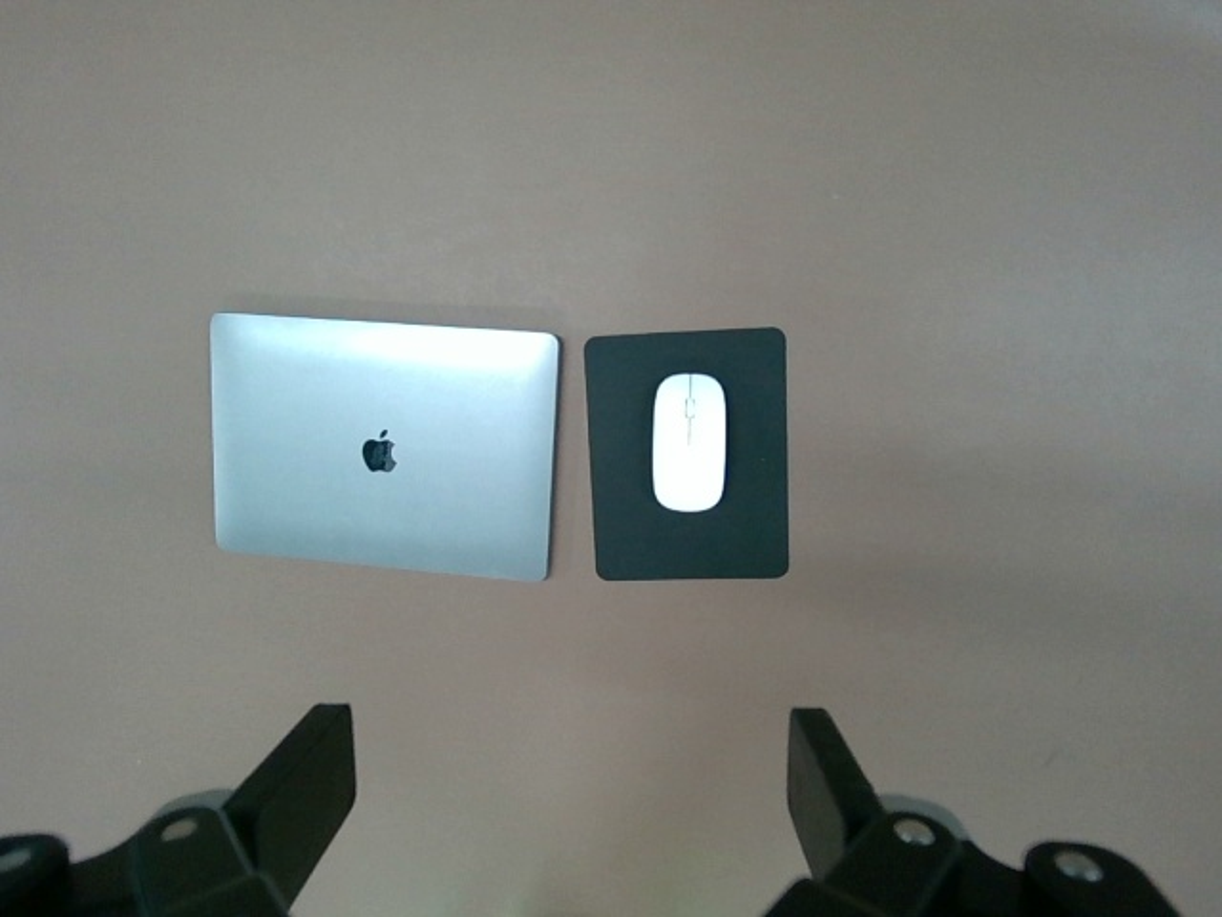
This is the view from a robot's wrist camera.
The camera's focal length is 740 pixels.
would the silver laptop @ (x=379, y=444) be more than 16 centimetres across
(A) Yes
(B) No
A
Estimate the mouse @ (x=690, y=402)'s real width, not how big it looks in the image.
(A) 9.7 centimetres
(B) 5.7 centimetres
B
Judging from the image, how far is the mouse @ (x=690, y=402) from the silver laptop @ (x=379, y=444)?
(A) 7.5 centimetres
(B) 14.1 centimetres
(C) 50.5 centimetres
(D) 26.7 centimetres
D
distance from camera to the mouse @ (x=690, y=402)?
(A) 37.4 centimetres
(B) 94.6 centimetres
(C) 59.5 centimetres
C
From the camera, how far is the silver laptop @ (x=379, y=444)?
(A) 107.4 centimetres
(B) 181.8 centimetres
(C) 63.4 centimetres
C
